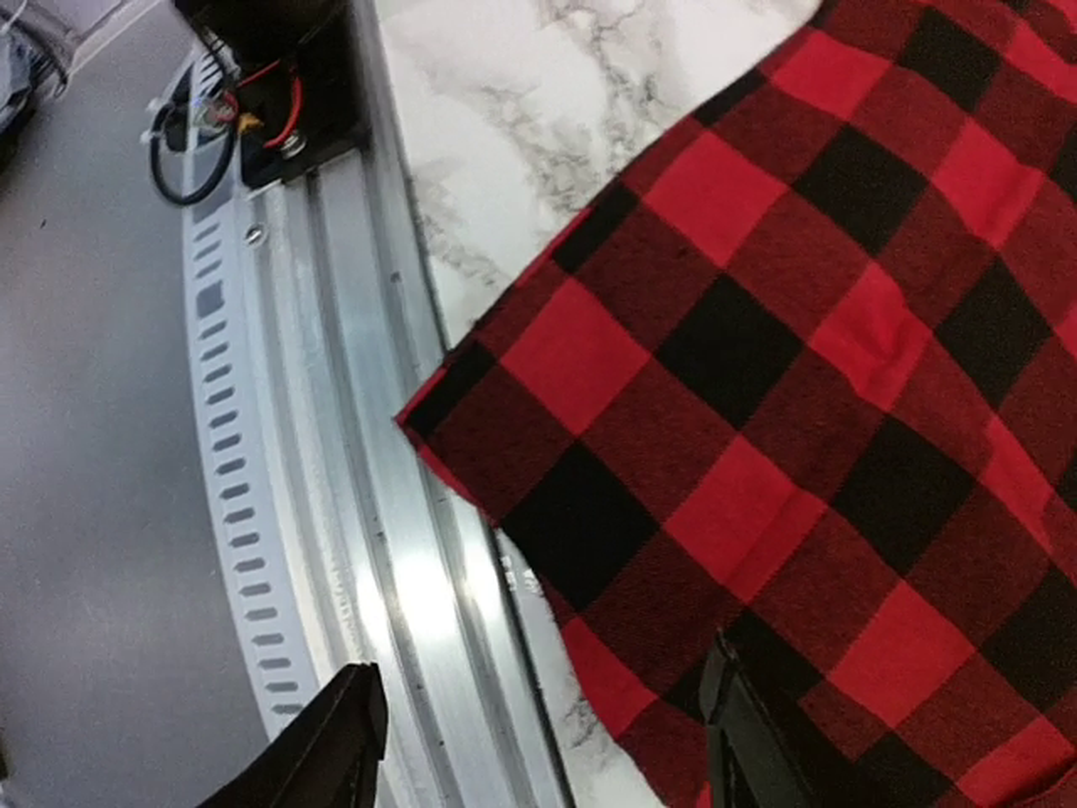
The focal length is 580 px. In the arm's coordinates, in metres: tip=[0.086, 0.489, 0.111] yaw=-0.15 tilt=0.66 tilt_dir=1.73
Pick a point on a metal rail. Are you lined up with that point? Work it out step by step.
Metal rail: pixel (387, 558)
Spot straight below the gripper: (590, 608)
Error right in the picture: about -0.077 m
Error up in the picture: about 0.013 m
Picture right, in the arm's axes = (cos(yaw), sin(yaw)) = (cos(-0.15), sin(-0.15)) = (0.989, -0.149)
Picture up, in the arm's axes = (-sin(yaw), cos(yaw)) = (0.149, 0.989)
Move = error right * picture right + error up * picture up = -0.077 * (0.989, -0.149) + 0.013 * (0.149, 0.989) = (-0.074, 0.024) m
Target = tip + move = (0.086, 0.489) + (-0.074, 0.024) = (0.012, 0.513) m
Length of the move = sqrt((-0.074)^2 + 0.024^2) = 0.078 m
Lined up (within 0.02 m)? 0.078 >= 0.02, so no
